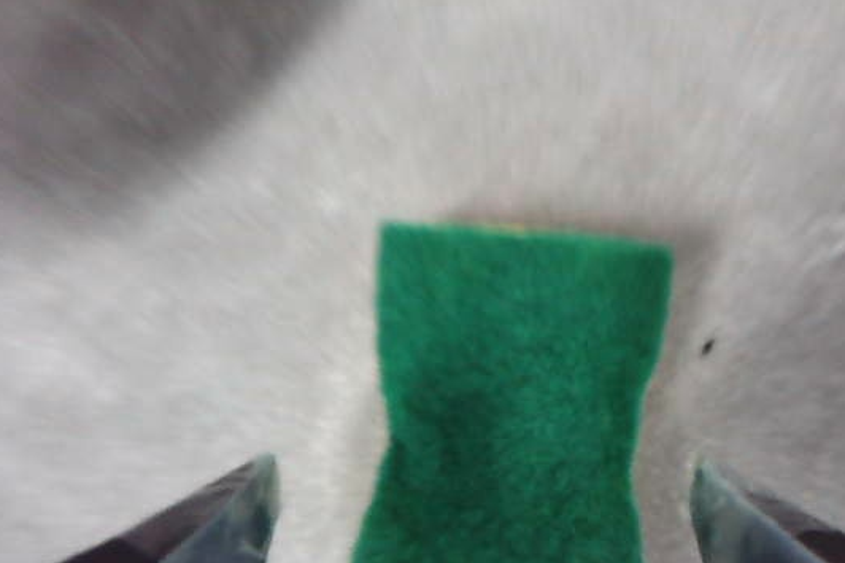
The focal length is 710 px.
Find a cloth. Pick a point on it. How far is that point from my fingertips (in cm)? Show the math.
Where the fingertips would meet: at (485, 473), depth ~ 13.4 cm
Cloth: at (513, 489), depth ~ 16.1 cm
Ahead = object depth - fingertip depth = 16.1 - 13.4 = 2.7 cm
Right of the fingertips ~ 0.6 cm
Down from the fingertips ~ 0.9 cm
Total distance = sqrt(ahead**2 + right**2 + down**2) = sqrt(2.7**2 + 0.6**2 + 0.9**2) = 2.9 cm
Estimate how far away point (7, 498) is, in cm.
20.0
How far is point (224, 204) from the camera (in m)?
0.201
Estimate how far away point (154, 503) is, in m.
0.198
